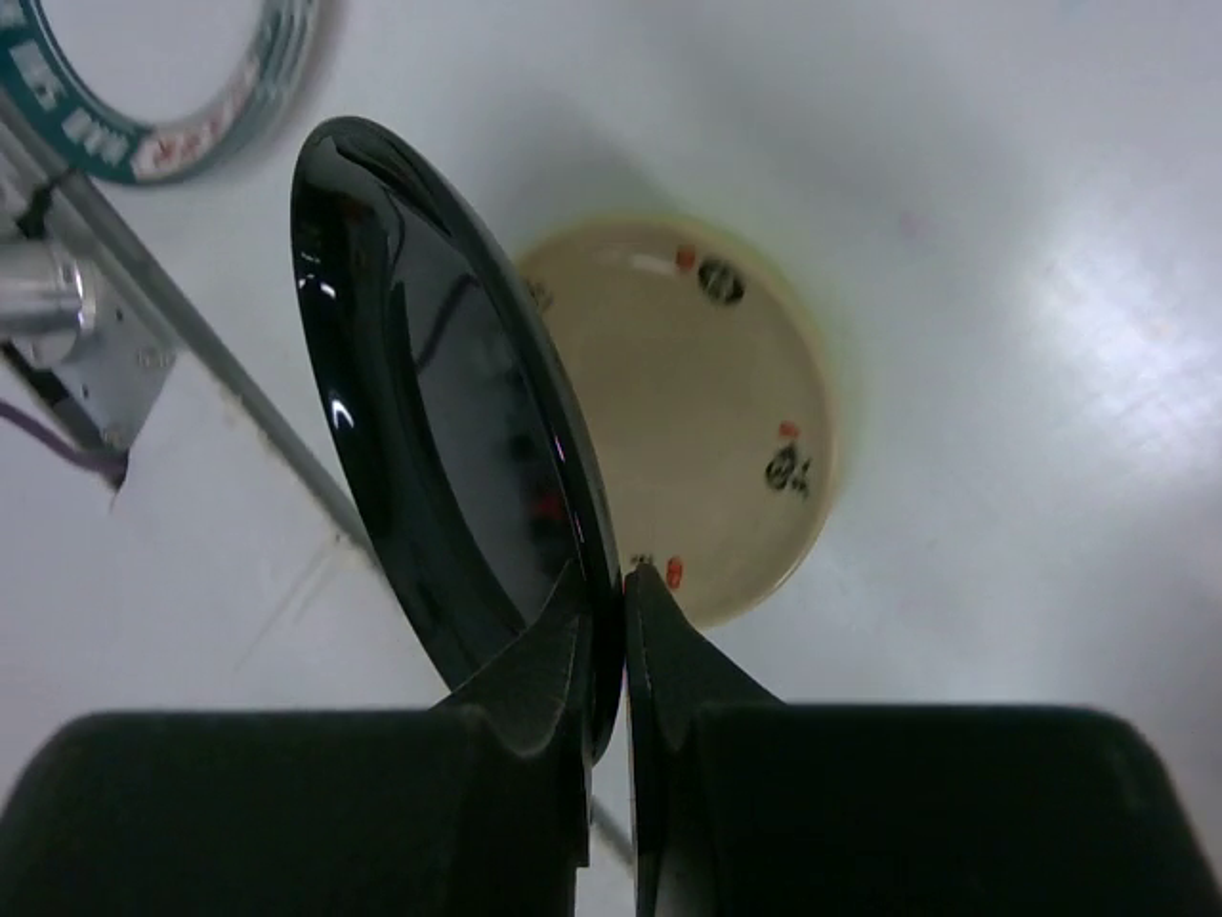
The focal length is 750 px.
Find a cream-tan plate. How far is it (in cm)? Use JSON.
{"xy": [684, 339], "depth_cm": 25.9}
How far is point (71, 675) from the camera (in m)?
0.49
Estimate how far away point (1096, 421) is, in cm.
22.3
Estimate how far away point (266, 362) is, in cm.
35.5
